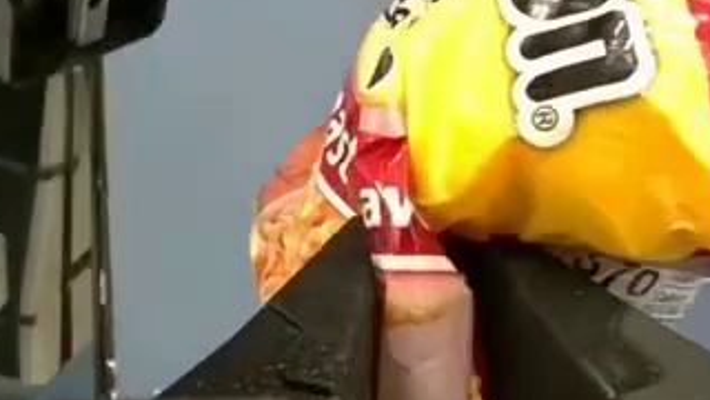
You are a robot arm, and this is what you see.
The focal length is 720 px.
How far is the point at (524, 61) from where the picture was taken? The point at (524, 61) has a depth from the camera of 7.8 centimeters.
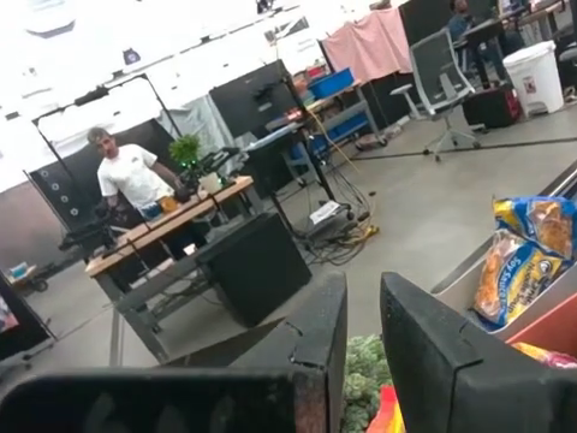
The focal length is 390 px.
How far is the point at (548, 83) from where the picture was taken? The point at (548, 83) has a depth from the camera of 337.1 centimeters.
